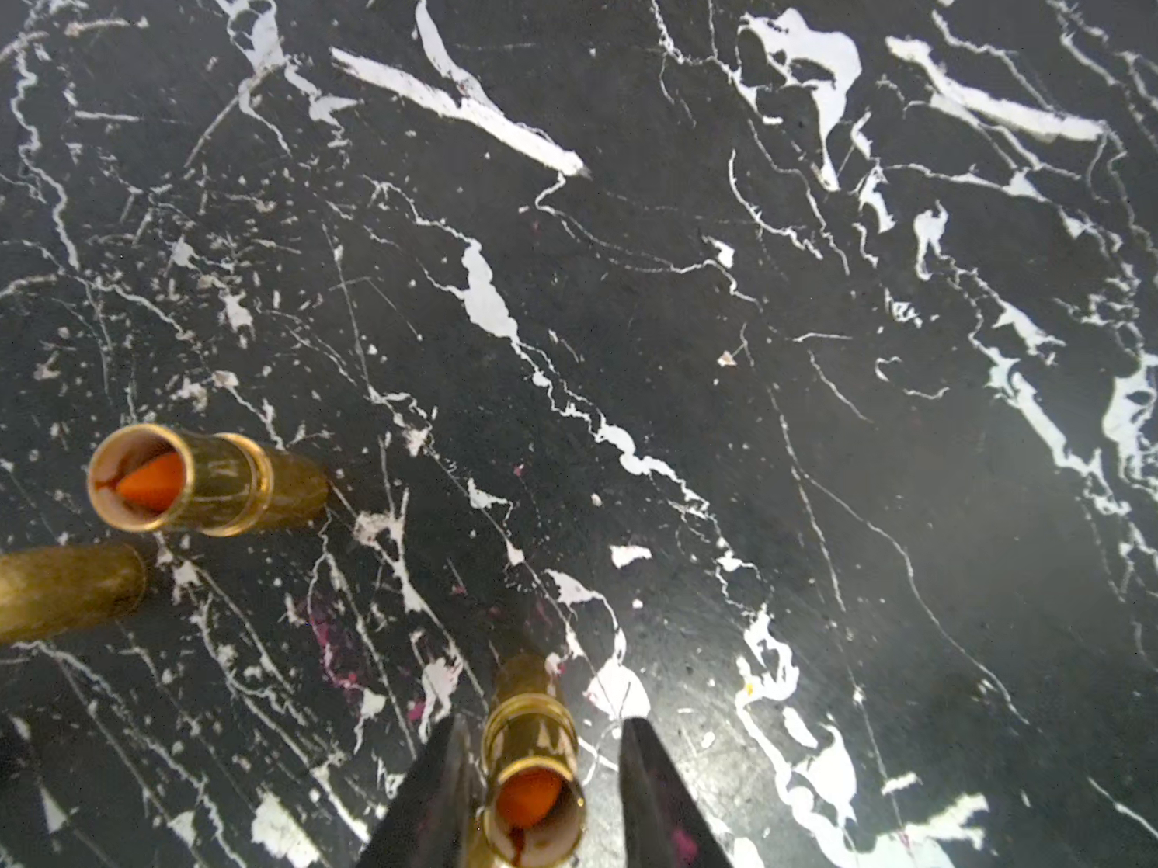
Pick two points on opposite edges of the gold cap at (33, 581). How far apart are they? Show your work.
Real size: about 1.8 cm
Opposite edges: (29, 550), (42, 637)
Size in pixels = sqrt((42 - 29)^2 + (637 - 550)^2) = 88 px
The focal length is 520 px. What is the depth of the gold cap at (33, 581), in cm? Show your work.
Distance from the camera = focal length * real size / size in pixels = 520 * 1.8 / 88 = 10.6 cm
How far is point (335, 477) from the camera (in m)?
0.14
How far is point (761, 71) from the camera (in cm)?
15.8
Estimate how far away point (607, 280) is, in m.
0.15
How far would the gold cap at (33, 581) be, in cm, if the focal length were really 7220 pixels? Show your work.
Distance from the camera = focal length * real size / size in pixels = 7220 * 1.8 / 88 = 147.7 cm
